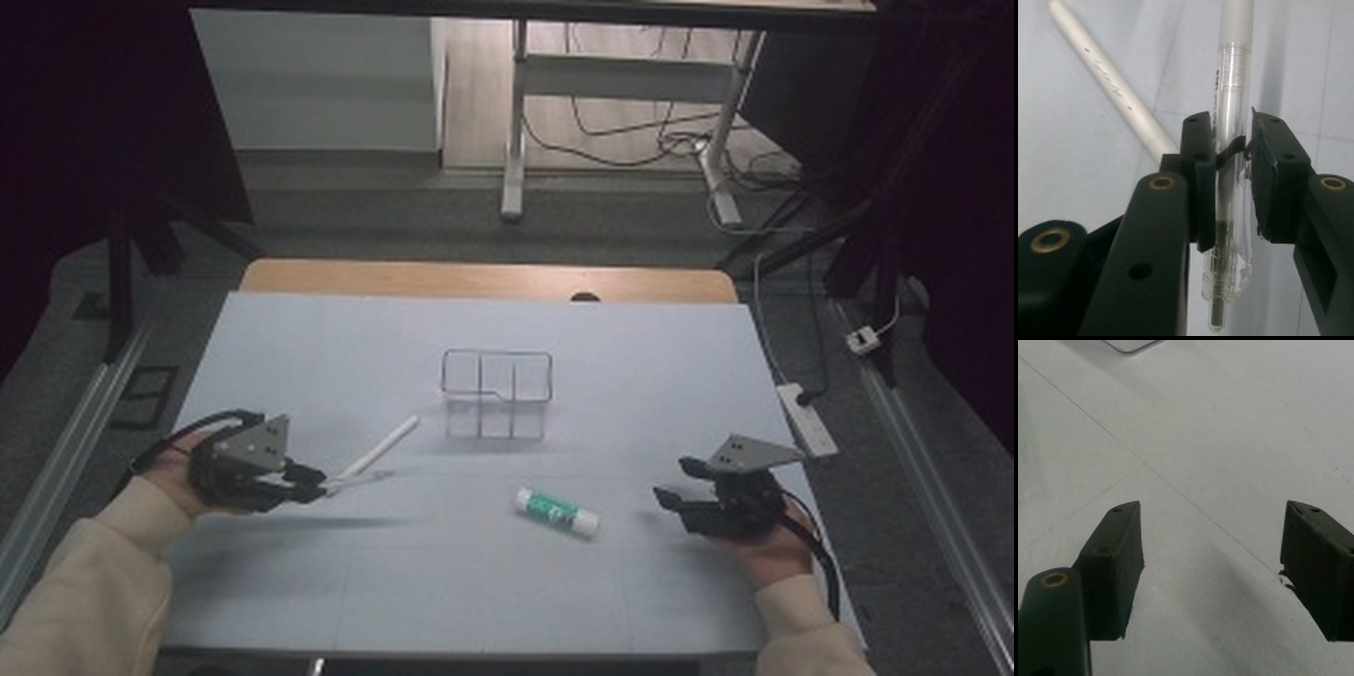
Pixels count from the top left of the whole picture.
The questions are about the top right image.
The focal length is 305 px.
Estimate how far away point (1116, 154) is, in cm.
17.0
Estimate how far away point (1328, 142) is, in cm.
16.1
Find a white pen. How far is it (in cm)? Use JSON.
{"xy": [1108, 84], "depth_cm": 17.8}
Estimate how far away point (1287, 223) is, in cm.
8.8
